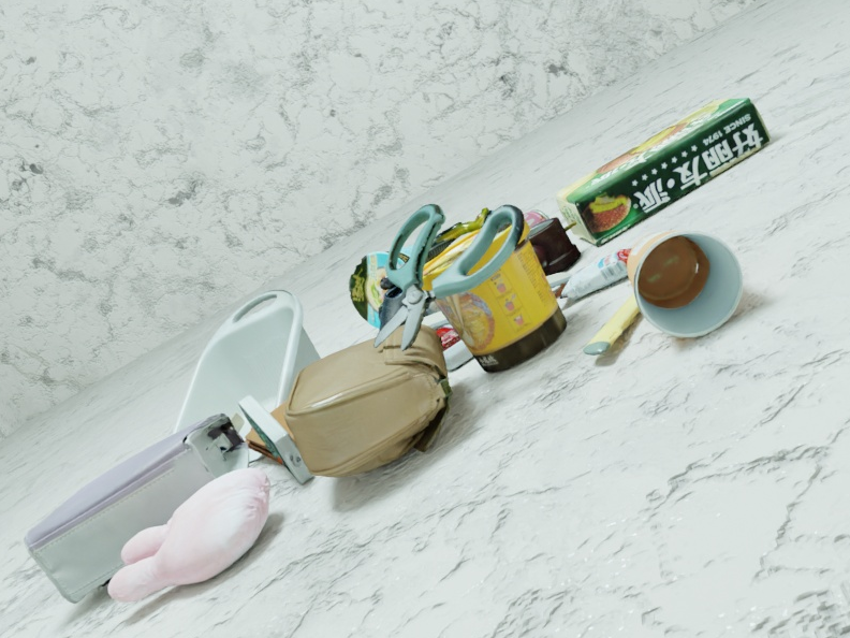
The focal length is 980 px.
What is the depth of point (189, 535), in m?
0.840
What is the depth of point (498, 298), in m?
0.870
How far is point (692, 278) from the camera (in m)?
0.729
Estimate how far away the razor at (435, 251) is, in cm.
90.7
